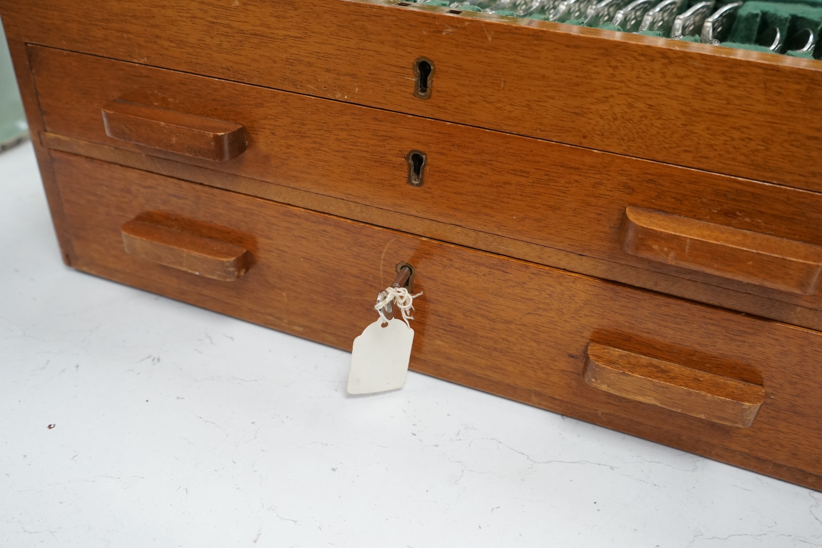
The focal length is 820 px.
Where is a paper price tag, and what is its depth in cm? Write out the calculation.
Position in the image: (380, 357)
Edge pixels: (360, 393), (401, 319)
Size in pixels = sqrt((401 - 360)^2 + (393 - 319)^2) = 85 px
True size: about 3.8 cm
Distance from the camera = focal length * true size / size in pixels = 820 * 3.8 / 85 = 36.7 cm
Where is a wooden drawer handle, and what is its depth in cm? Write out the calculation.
Position in the image: (673, 385)
Edge pixels: (586, 362), (759, 408)
Size in pixels = sqrt((759 - 586)^2 + (408 - 362)^2) = 179 px
True size: about 7.4 cm
Distance from the camera = focal length * true size / size in pixels = 820 * 7.4 / 179 = 33.9 cm
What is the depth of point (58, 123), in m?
0.409
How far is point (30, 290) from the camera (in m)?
0.436
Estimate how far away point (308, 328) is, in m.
0.415
